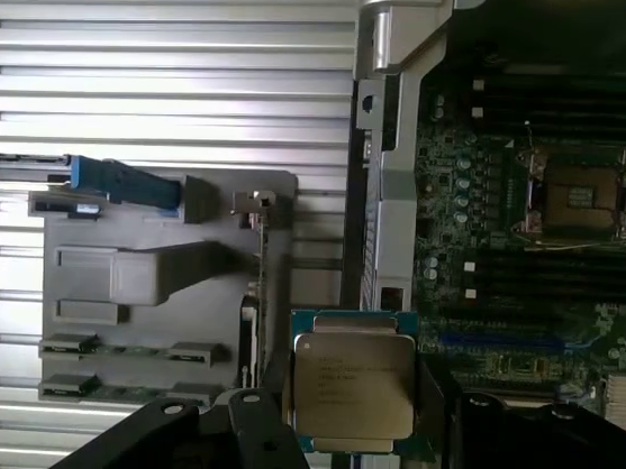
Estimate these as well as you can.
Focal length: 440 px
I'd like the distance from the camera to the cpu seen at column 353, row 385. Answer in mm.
It's about 137 mm away.
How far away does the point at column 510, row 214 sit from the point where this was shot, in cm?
34.4 cm, roughly.
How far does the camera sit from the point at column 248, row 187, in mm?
The point at column 248, row 187 sits about 371 mm away.
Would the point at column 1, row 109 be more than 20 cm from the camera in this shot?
Yes.
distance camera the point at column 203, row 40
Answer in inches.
Its depth is about 14.8 in.
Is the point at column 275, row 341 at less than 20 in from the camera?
Yes.
